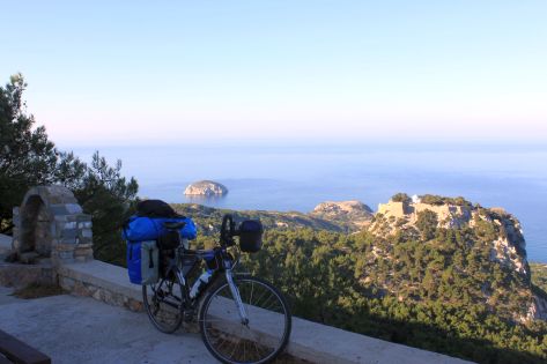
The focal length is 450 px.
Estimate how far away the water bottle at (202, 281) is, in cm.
356.8
